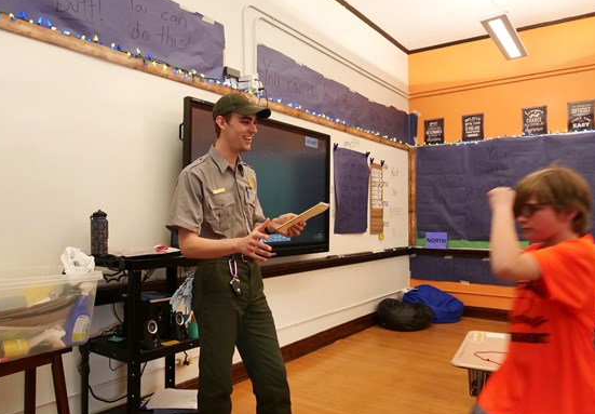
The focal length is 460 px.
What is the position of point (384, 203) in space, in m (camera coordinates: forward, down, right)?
(5.28, -0.04, 1.01)

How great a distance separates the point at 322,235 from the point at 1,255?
2.43 meters

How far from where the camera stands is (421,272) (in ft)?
18.9

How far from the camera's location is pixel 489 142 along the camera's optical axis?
5333 millimetres

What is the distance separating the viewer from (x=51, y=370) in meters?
2.20

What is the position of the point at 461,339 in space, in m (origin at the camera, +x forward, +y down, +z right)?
(4.38, 1.27, 1.57)

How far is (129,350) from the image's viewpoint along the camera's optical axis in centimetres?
211

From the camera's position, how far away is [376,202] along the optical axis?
199 inches

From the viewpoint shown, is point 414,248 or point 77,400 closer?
point 77,400

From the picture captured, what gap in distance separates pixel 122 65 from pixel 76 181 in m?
0.70

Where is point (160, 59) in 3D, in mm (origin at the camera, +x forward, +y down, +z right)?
(2731, -868, -809)

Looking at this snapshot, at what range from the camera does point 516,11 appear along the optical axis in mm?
4812

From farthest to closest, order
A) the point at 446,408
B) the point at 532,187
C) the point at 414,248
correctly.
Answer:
1. the point at 414,248
2. the point at 446,408
3. the point at 532,187

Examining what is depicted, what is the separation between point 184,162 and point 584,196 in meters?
2.03

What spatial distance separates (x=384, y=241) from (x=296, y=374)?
2.26 meters

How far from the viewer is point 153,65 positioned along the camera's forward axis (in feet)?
8.80

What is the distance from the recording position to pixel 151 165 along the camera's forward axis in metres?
2.67

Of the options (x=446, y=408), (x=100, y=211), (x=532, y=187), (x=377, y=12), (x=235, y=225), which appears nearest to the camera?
(x=532, y=187)

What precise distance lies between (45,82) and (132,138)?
19.9 inches

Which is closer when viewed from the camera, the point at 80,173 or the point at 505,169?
the point at 80,173

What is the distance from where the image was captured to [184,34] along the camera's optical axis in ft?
9.43

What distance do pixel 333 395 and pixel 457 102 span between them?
3.96m

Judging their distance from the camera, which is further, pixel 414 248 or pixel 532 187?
pixel 414 248
